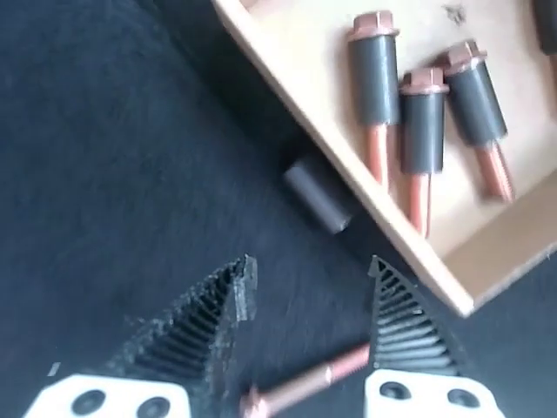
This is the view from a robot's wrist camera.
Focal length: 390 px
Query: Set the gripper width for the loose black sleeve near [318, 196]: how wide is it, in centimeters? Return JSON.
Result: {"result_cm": 1.9}
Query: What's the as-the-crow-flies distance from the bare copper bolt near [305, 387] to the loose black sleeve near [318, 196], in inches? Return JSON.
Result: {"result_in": 3.8}
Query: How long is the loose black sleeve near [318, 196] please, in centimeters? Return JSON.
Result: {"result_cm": 3.9}
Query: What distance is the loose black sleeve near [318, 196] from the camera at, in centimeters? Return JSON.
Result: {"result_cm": 17.8}
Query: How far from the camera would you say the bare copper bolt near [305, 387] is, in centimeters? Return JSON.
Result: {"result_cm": 19.9}
